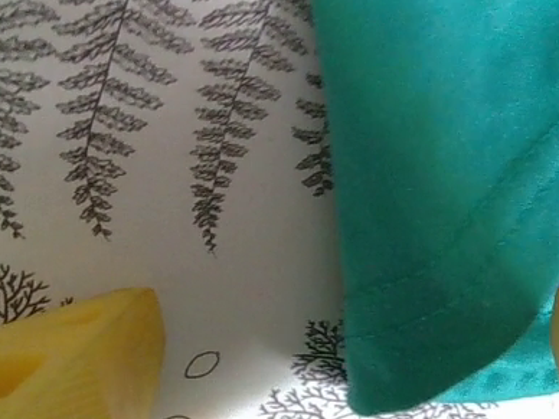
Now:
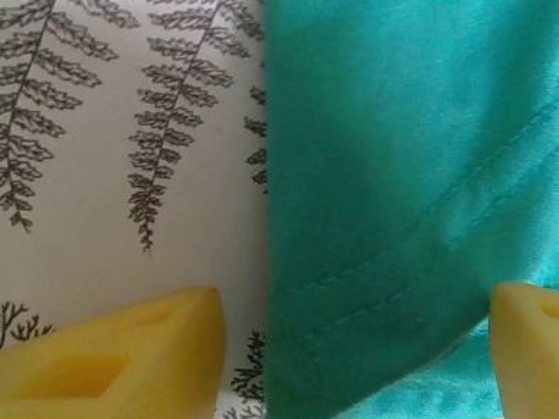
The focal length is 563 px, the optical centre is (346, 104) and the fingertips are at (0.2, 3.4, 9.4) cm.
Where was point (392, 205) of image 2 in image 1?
[444, 204]
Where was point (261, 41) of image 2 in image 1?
[305, 55]
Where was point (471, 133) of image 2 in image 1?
[510, 132]
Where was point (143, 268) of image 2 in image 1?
[210, 268]
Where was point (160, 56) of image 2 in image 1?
[213, 77]
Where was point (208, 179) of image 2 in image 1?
[262, 185]
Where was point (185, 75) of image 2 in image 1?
[236, 92]
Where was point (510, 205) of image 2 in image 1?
[550, 197]
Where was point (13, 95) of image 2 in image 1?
[88, 121]
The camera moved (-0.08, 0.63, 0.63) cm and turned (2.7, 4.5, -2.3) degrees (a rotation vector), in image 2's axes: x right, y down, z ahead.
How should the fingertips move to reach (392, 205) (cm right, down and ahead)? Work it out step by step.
Same point in image 1: (444, 204)
Lens distortion: small
With the camera's turn undone = (444, 204) rotated by (-2.7, -4.5, 2.3) degrees = (395, 233)
Parallax in y = 233 - 205 = 28 px
Pixels from centre = 233 - 104 = 129 px
Depth = (focal length * move down - pixels from centre * move ahead) / parallax = (563 * 0.63 - 129 * 0.63) / 28 = (354.69 - 81.27) / 28 = 273.42 / 28 = 9.8 cm
Right of the camera = (x - centre x) * depth / focal length = (392 - 346) * 9.8 / 563 = 0.8 cm
Down from the camera = (y - centre y) * depth / focal length = (205 - 104) * 9.8 / 563 = 1.8 cm
From the fingertips = (right, down, depth) - fingertips = (0.8, 1.8, 9.8) - (0.2, 3.4, 9.4) = (0.6, -1.6, 0.4) cm
Between the fingers? maybe
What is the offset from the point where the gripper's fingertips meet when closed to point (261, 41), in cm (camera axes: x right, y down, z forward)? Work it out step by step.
Same point in image 1: (305, 55)
Lens distortion: small
With the camera's turn undone = (305, 55) rotated by (-2.7, -4.5, 2.3) degrees = (262, 79)
Parallax in y = 79 - 41 = 38 px
Pixels from centre = 79 - 104 = -25 px
Depth = (focal length * move down - pixels from centre * move ahead) / parallax = (563 * 0.63 - (-25) * 0.63) / 38 = (354.69 - (-15.75)) / 38 = 370.44 / 38 = 9.7 cm
Right of the camera = (x - centre x) * depth / focal length = (261 - 346) * 9.7 / 563 = -1.5 cm
Down from the camera = (y - centre y) * depth / focal length = (41 - 104) * 9.7 / 563 = -1.1 cm
From the fingertips = (right, down, depth) - fingertips = (-1.5, -1.1, 9.7) - (0.2, 3.4, 9.4) = (-1.7, -4.5, 0.3) cm
Between the fingers? no
